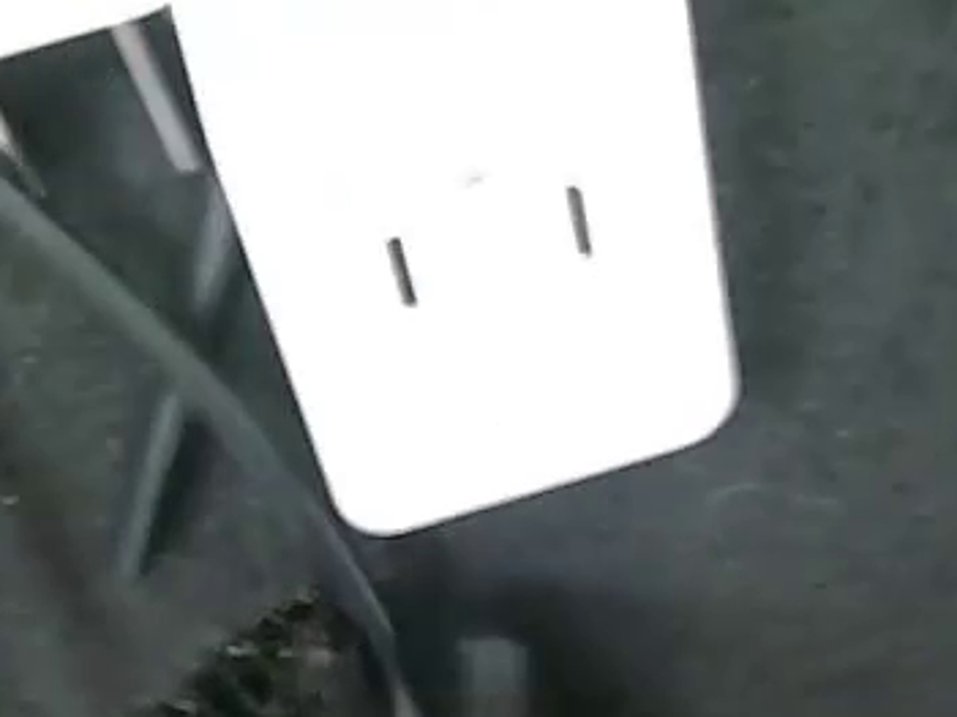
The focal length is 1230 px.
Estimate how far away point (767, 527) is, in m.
0.116
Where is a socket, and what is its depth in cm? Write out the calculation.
Position in the image: (456, 227)
Endpoints: (226, 188), (697, 72)
Size in pixels = √((697 - 226)² + (188 - 72)²) = 485 px
Real size ≈ 3.2 cm
Distance = focal length × real size / size in pixels = 1230 × 3.2 / 485 = 8.1 cm
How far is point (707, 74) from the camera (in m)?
0.097
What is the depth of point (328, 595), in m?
0.119
